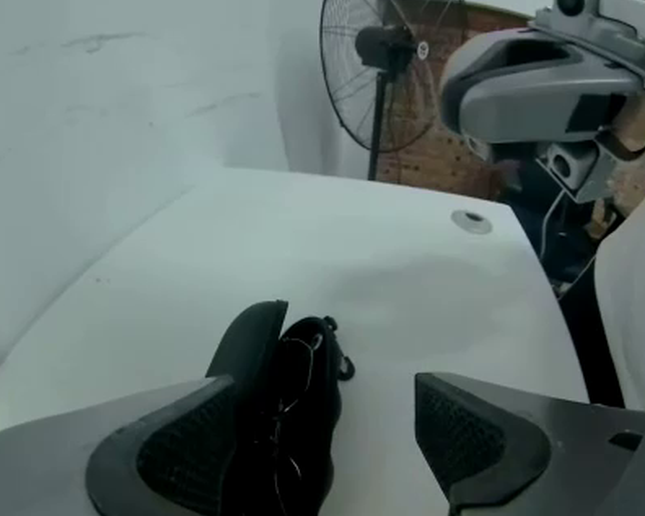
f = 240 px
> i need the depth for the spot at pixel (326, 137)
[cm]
114.2 cm
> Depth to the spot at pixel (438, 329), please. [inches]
8.3 in
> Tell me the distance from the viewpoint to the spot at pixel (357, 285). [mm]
256 mm
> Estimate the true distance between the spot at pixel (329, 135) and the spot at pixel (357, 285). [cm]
114.6 cm
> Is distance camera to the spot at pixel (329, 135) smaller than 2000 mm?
yes
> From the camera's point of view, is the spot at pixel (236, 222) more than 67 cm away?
no
